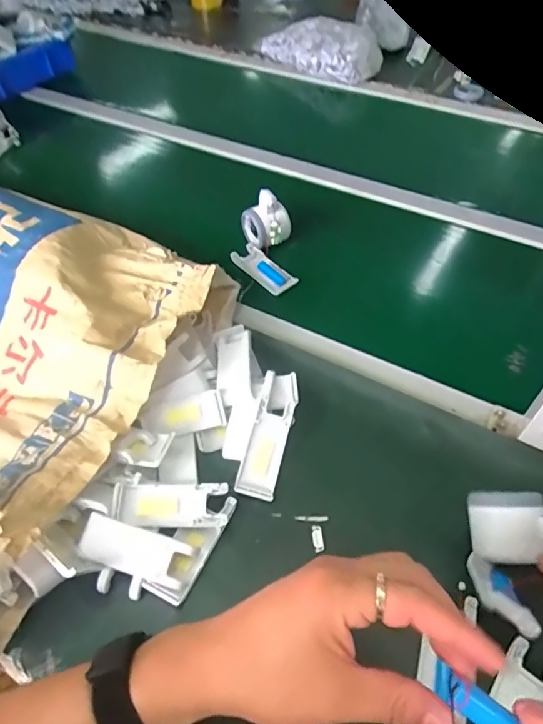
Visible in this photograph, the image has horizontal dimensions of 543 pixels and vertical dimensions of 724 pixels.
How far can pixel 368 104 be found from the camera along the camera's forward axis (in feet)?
3.705

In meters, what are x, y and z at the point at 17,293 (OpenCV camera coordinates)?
(-0.294, -0.079, 0.570)

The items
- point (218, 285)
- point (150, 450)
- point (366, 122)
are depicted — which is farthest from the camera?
point (366, 122)

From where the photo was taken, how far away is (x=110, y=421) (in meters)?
0.502

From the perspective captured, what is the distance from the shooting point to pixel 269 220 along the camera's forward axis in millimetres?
687

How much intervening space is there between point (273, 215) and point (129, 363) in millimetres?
319

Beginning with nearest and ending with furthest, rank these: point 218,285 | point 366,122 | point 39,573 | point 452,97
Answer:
1. point 39,573
2. point 218,285
3. point 452,97
4. point 366,122

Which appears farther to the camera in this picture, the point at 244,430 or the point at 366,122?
the point at 366,122

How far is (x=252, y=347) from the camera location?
57.5 cm

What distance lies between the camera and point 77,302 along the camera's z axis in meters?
0.539

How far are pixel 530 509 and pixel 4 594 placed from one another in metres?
0.445

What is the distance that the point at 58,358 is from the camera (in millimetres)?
534

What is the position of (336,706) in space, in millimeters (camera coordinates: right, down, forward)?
(31, 162, 232)

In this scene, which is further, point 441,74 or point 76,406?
point 441,74

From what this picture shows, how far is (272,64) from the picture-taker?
3.892 feet

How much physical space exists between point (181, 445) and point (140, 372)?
0.089 meters

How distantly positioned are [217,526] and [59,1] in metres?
1.607

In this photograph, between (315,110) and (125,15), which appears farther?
(125,15)

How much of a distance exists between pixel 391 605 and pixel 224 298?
44.8 centimetres

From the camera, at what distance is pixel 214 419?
530 mm

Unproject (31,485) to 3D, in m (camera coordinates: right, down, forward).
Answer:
(-0.216, 0.111, 0.445)

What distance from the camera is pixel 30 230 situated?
609 millimetres

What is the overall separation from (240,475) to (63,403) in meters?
0.205
